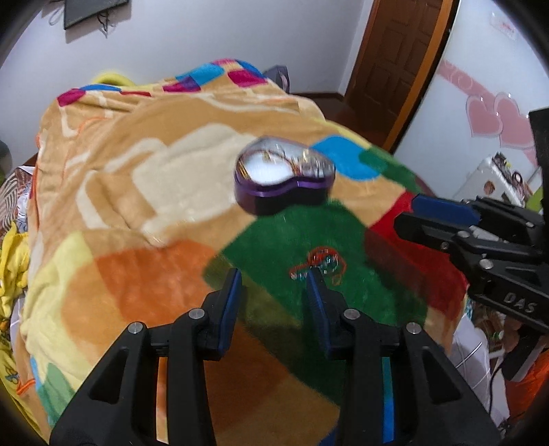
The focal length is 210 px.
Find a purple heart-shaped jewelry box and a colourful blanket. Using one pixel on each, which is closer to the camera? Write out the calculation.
Purple heart-shaped jewelry box: pixel (283, 163), depth ≈ 22.4 cm
Colourful blanket: pixel (138, 226), depth ≈ 17.1 cm
Compare the depths: 17.1 < 22.4
Closer to the camera: colourful blanket
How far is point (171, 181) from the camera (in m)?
0.213
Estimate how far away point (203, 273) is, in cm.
14.9
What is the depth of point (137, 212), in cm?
18.1
